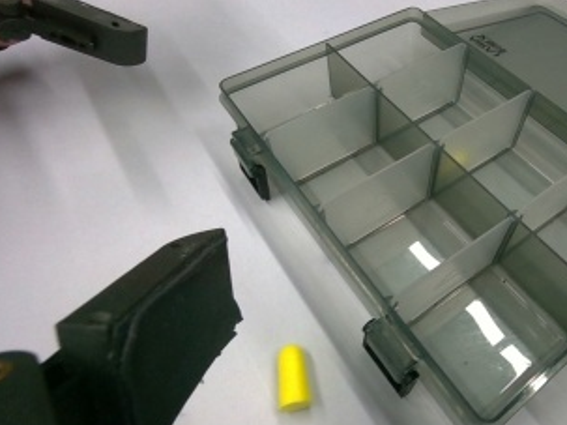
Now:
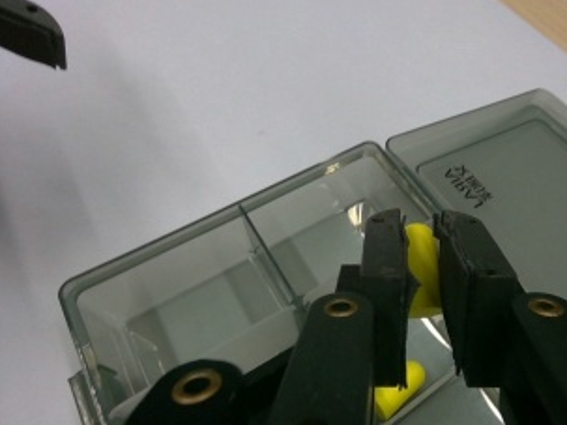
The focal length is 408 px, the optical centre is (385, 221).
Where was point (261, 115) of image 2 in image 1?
[324, 22]
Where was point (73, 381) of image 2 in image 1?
[237, 132]
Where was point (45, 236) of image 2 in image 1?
[184, 97]
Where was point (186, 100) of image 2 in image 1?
[267, 16]
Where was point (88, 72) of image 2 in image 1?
[193, 3]
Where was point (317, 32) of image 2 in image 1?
out of view
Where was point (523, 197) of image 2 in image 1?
[532, 59]
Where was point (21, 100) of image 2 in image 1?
[151, 22]
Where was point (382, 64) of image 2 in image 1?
out of view
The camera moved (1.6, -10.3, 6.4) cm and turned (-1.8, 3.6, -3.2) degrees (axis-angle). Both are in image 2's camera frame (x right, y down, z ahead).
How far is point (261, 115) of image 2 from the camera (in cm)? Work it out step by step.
Same point in image 1: (324, 22)
Lens distortion: small
Corrected for the turn = (324, 22) rotated by (1.8, -3.6, 3.2) degrees = (308, 0)
Disparity in y = 0 - 115 = -115 px
Pixels from centre = 0 - 221 = -221 px
Depth = (focal length * move down - pixels from centre * move ahead) / disparity = (408 * (-10.3) - (-221) * 6.4) / (-115) = (-4202.4 - (-1414.4)) / (-115) = -2788 / (-115) = 24.2 cm
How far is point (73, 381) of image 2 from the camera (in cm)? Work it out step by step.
Same point in image 1: (237, 132)
Lens distortion: small
Corrected for the turn = (237, 132) rotated by (1.8, -3.6, 3.2) degrees = (212, 107)
Disparity in y = 107 - 381 = -274 px
Pixels from centre = 107 - 221 = -114 px
Depth = (focal length * move down - pixels from centre * move ahead) / disparity = (408 * (-10.3) - (-114) * 6.4) / (-274) = (-4202.4 - (-729.6)) / (-274) = -3472.8 / (-274) = 12.7 cm
